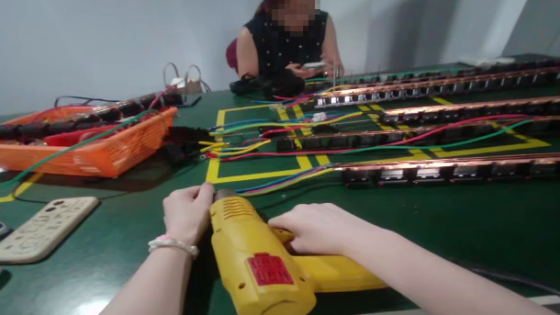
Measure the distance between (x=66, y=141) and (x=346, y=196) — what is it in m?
0.560

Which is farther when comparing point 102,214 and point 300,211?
point 102,214

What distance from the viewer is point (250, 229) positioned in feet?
0.956

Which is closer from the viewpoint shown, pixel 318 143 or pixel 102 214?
pixel 102 214

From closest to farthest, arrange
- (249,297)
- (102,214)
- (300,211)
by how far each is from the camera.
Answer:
(249,297) < (300,211) < (102,214)

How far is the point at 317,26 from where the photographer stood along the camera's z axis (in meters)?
1.352

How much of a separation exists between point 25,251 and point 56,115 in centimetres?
60.3

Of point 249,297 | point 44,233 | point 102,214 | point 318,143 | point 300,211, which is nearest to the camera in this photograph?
point 249,297

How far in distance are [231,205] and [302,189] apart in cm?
16.4

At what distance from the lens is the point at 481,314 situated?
0.174 meters

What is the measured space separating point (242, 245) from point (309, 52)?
1.274 m

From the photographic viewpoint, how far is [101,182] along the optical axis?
0.563 metres

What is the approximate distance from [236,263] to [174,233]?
11.4 centimetres

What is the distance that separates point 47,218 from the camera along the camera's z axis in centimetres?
43.2

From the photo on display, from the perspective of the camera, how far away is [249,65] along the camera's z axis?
1.371 metres

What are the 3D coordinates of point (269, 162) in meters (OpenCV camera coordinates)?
(-0.020, 0.015, 0.592)

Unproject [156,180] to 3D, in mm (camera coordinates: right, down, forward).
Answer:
(-235, 56, 557)

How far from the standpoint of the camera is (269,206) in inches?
16.97

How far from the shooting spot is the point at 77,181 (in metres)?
0.571

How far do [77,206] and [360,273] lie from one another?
0.459 meters

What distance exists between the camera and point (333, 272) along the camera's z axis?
24.3 cm

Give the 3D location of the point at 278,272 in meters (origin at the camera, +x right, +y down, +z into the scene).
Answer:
(-0.001, 0.120, 0.214)

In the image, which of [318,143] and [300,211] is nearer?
[300,211]
